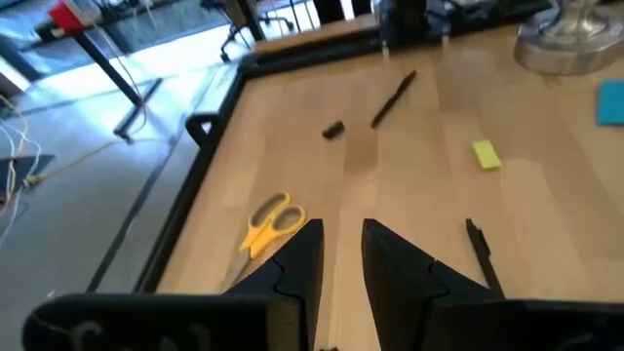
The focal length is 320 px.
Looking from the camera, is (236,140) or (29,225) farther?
(29,225)

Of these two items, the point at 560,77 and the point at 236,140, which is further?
the point at 236,140

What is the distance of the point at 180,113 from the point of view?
252.3 cm

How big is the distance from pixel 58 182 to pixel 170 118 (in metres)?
0.970

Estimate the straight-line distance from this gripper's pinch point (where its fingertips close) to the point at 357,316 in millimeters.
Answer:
243

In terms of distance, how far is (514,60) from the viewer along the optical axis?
49.1cm

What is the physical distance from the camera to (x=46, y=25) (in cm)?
196.7

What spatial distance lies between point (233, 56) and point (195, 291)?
293.5 cm

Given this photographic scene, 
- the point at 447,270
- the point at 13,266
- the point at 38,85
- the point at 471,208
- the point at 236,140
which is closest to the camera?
the point at 447,270

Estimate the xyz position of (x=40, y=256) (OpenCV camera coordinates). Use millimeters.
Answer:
(-1653, 473, 1880)

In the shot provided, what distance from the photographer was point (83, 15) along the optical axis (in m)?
1.841

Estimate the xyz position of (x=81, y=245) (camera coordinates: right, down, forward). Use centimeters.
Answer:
(-137.8, 39.4, 184.2)

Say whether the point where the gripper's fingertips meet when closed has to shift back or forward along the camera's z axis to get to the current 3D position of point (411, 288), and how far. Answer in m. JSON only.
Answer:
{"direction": "back", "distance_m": 0.046}

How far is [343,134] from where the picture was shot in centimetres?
50.2

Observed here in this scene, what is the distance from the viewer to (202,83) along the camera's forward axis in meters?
2.747

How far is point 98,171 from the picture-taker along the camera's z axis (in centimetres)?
232.8

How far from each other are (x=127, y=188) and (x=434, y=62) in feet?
6.960

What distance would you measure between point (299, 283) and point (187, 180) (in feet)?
1.649

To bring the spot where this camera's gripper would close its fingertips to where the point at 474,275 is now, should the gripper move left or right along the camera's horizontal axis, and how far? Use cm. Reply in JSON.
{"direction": "right", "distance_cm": 14.8}

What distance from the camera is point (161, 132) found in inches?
95.82

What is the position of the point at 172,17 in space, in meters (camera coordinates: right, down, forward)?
(-1.421, -1.607, 3.113)

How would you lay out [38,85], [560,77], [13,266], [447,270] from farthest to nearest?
[38,85] > [13,266] > [560,77] > [447,270]

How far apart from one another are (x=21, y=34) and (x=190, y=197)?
180.12 inches

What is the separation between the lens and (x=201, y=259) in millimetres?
422

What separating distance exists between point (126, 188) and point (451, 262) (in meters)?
2.238

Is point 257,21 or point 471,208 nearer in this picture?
point 471,208

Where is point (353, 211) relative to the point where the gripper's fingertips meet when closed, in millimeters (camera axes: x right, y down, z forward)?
(39, 22, 292)
